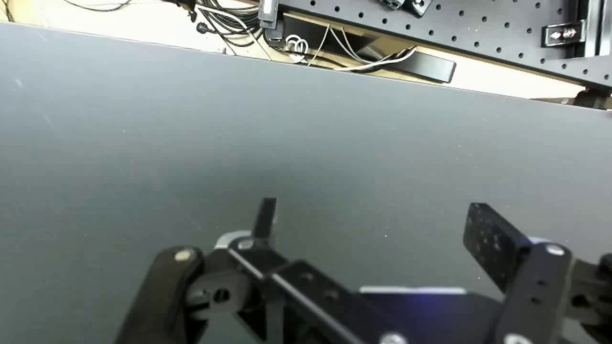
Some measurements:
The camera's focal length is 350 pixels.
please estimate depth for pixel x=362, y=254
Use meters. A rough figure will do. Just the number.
0.51
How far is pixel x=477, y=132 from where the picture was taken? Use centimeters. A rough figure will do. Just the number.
47
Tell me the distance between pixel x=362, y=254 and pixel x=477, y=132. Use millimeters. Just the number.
232
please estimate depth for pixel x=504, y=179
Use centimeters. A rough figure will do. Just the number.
49
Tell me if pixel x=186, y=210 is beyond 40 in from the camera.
No
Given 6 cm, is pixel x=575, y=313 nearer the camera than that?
No
